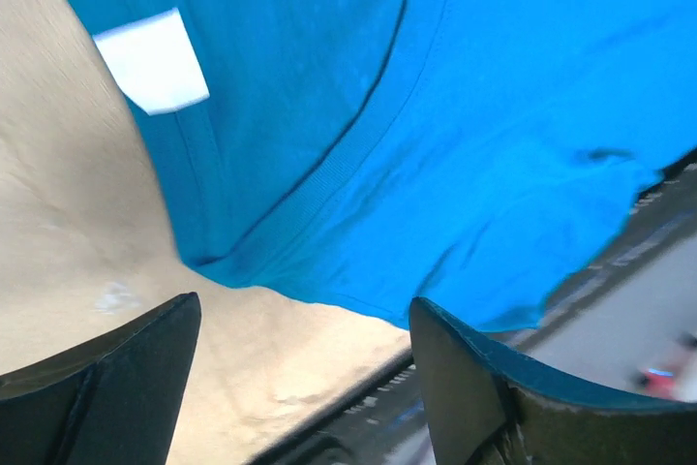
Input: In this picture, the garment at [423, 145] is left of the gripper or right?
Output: right
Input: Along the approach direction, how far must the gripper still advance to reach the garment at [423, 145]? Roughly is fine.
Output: 8 centimetres
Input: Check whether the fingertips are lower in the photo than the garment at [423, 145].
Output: yes
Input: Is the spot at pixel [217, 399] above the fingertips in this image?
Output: no
